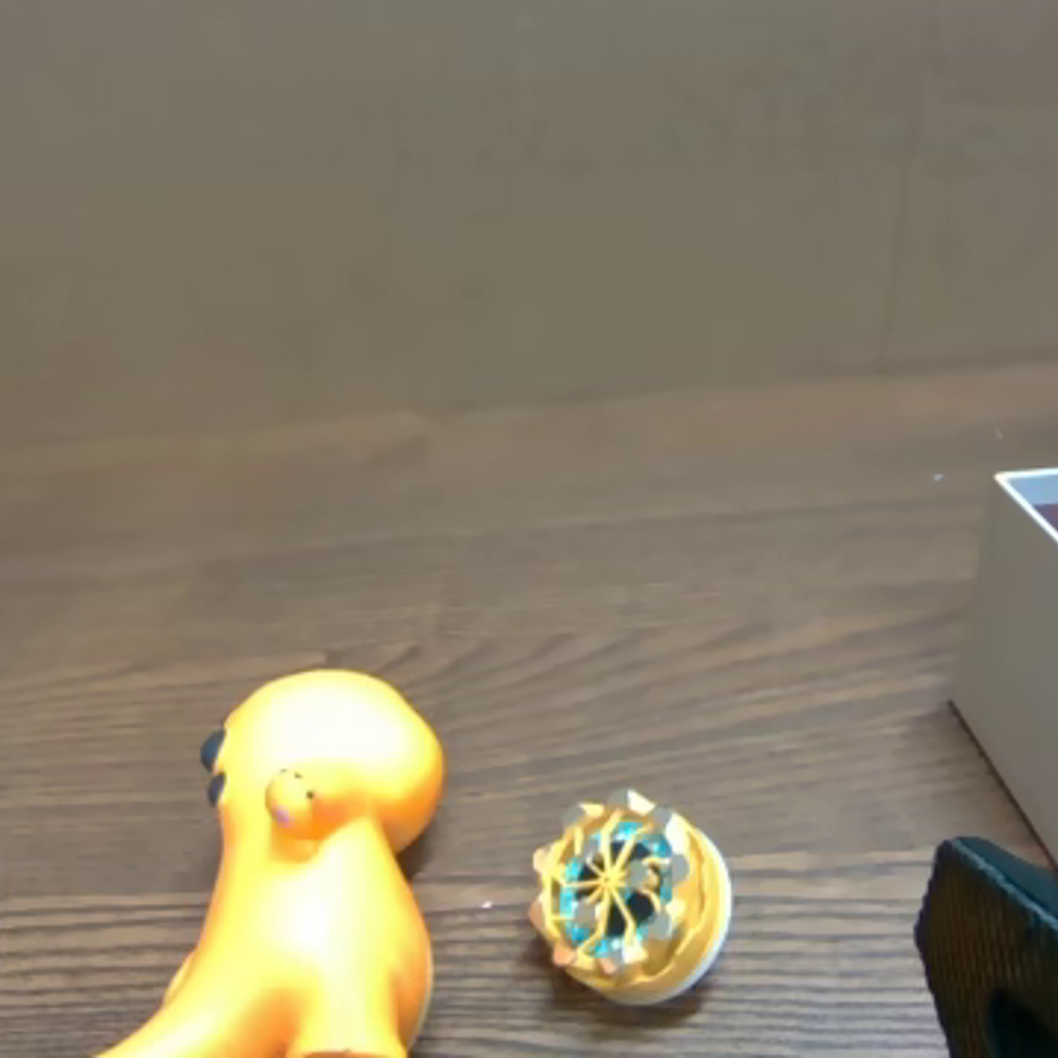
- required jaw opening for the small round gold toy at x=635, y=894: 5 centimetres.
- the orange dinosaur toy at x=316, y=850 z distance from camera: 23 centimetres.
